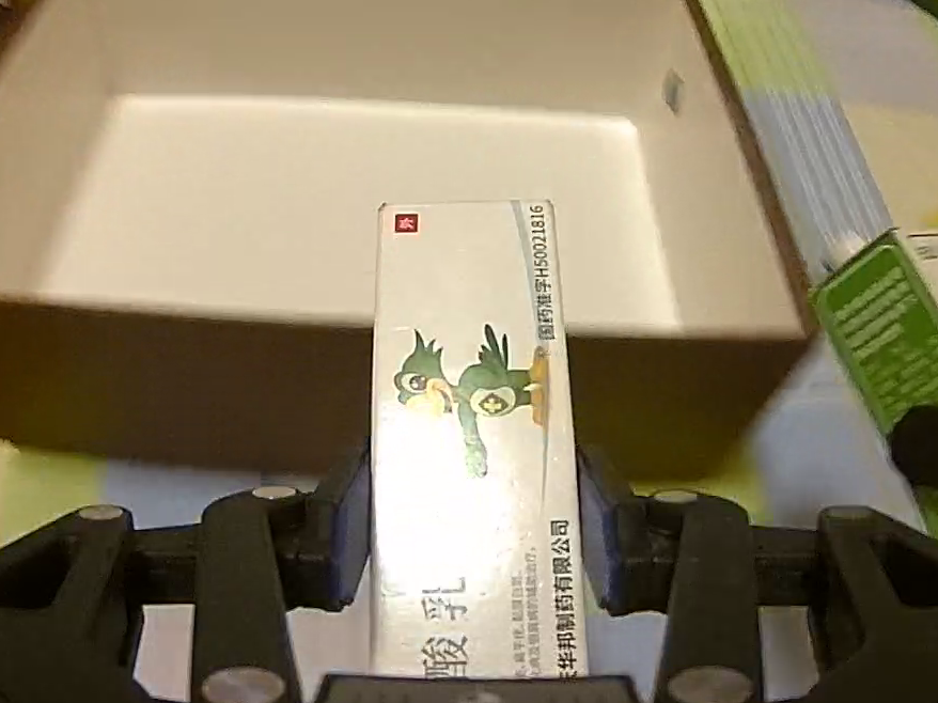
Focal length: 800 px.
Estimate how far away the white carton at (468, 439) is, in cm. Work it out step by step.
Actual size: about 3.2 cm
Edge pixels: (372, 439), (574, 439)
Apparent size = 574 - 372 = 202 px
Depth = focal length * actual size / apparent size = 800 * 3.2 / 202 = 12.7 cm
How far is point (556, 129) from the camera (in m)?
0.452
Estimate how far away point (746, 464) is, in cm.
33.0
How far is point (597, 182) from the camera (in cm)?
42.8
